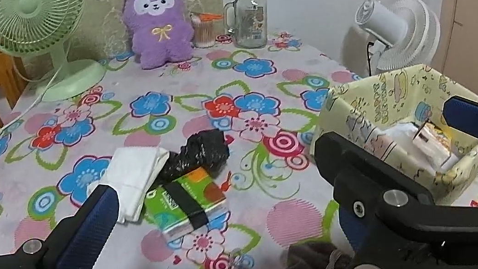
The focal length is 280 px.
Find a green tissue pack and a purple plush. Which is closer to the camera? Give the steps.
Green tissue pack: at (185, 201), depth: about 26.1 cm
Purple plush: at (158, 23), depth: about 56.7 cm
Compare the depths: 26.1 < 56.7
Closer to the camera: green tissue pack
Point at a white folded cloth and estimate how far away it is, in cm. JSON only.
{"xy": [137, 174], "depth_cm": 27.1}
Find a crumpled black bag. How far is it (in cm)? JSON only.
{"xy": [201, 156], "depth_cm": 29.9}
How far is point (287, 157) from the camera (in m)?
0.338
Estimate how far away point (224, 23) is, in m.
0.731
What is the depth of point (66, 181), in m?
0.317
